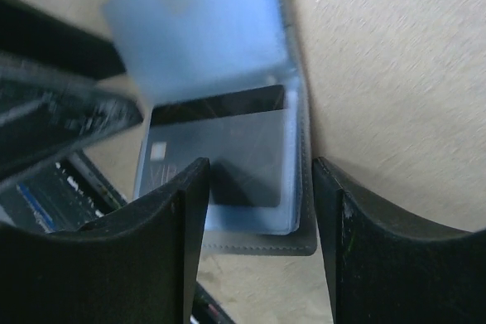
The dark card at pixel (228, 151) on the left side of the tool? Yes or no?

Yes

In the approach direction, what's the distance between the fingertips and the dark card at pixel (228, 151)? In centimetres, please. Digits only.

0.6

